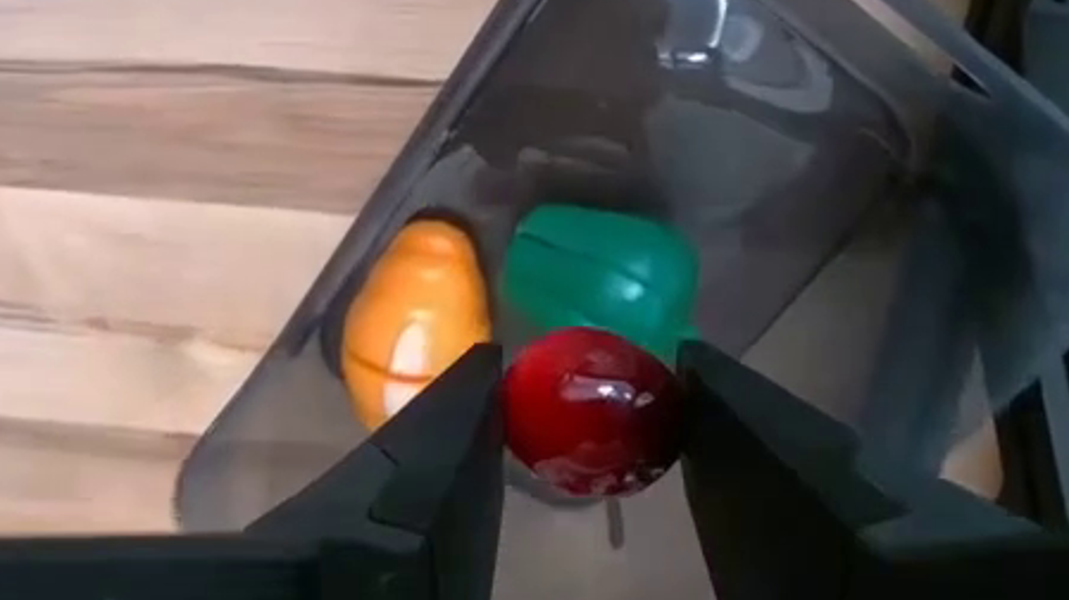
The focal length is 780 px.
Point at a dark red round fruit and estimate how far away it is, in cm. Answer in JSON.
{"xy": [589, 386], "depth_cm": 9.1}
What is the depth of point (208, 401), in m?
0.271
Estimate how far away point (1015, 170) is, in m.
0.180
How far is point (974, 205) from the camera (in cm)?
20.0
